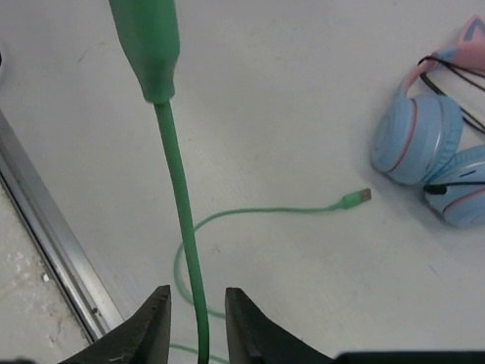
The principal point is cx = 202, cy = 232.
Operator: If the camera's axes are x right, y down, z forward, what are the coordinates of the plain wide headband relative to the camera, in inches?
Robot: (11.3, -7.4, 15.4)
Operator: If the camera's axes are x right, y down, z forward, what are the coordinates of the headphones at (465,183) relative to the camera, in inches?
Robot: (8.3, -1.6, 12.0)
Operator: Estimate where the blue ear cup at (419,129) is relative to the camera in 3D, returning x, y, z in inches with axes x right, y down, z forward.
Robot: (7.3, -3.4, 12.7)
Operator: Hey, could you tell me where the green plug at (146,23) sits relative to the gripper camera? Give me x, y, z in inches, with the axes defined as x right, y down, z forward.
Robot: (-0.6, -2.0, 3.7)
